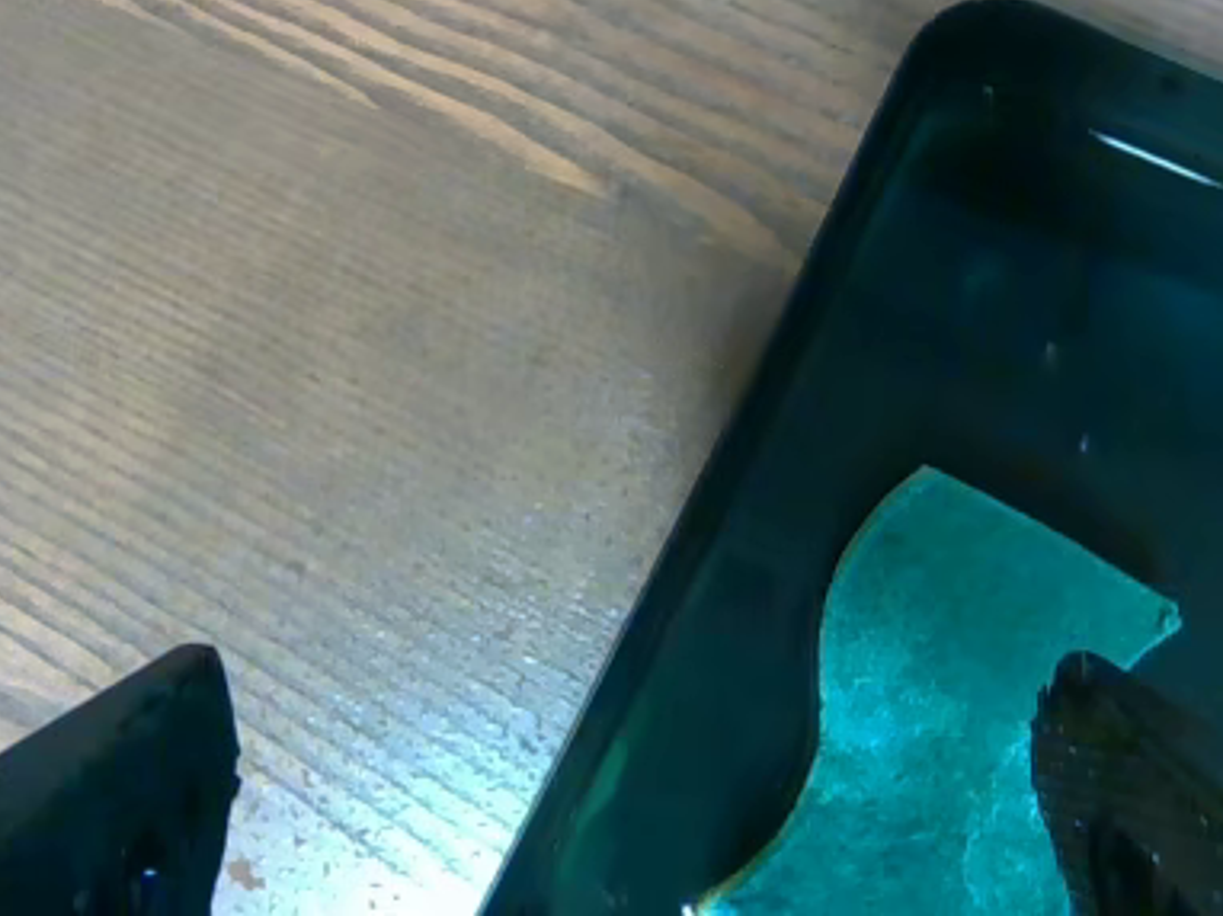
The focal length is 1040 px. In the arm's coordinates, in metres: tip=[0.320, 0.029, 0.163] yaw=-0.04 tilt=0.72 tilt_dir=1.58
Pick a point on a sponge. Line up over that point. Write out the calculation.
Sponge: at (949, 693)
Where the gripper would land: (664, 653)
Offset right in the picture ≈ 0.063 m
Offset up in the picture ≈ -0.007 m
Picture right, in the arm's axes = (cos(yaw), sin(yaw)) = (cos(-0.04), sin(-0.04)) = (0.999, -0.040)
Picture up, in the arm's axes = (-sin(yaw), cos(yaw)) = (0.040, 0.999)
Move = offset right · picture right + offset up · picture up = 0.063 · (0.999, -0.040) + (-0.007) · (0.040, 0.999) = (0.063, -0.010) m
New position = tip + move = (0.320, 0.029) + (0.063, -0.010) = (0.383, 0.019) m
Distance to move = √(0.063² + (-0.010)²) = 0.064 m
Already lined up (within 0.02 m)? 0.064 ≥ 0.02, so no
